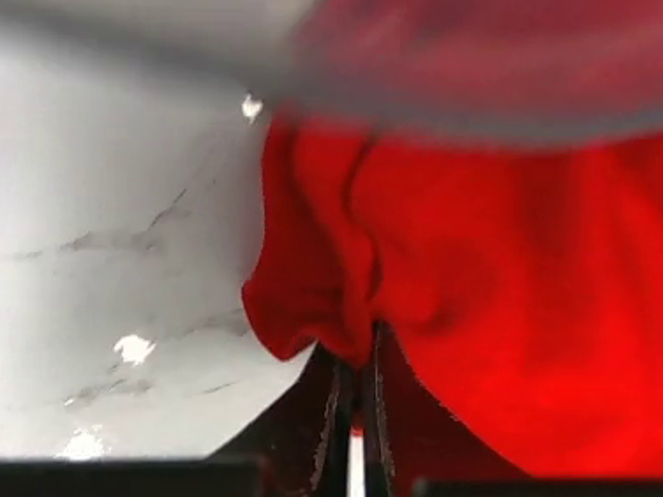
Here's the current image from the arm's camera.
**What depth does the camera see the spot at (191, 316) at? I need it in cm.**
14.0 cm

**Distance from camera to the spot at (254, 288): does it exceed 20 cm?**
no

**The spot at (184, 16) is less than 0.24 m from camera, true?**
yes

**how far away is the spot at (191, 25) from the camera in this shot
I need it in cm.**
11.4 cm

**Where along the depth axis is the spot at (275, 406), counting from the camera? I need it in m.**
0.098 m

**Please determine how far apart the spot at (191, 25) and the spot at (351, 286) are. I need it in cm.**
5.8 cm

